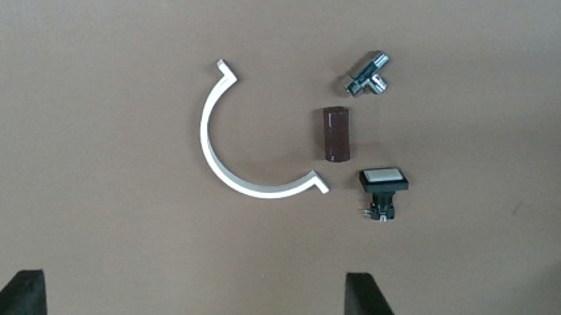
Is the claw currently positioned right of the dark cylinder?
Nope.

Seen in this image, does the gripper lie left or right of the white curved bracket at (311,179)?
Left.

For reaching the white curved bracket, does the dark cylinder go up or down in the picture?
Down.

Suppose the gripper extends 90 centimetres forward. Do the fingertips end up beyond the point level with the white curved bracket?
Yep.

